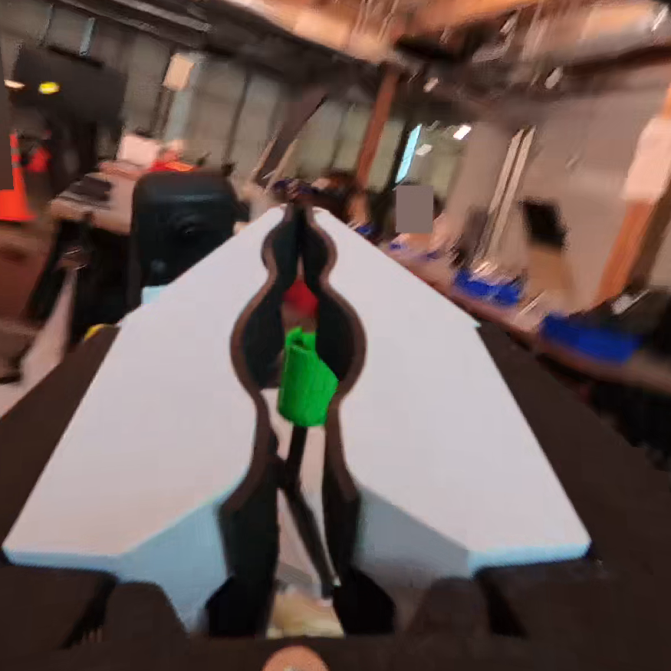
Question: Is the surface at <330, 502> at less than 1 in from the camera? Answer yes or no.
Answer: no

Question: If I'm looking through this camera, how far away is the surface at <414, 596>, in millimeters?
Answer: 75

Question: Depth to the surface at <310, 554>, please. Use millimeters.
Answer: 175

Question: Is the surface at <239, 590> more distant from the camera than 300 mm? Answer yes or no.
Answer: no

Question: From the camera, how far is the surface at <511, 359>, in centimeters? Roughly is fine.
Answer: 9

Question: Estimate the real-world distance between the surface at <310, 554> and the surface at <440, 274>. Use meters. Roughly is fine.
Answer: 3.62

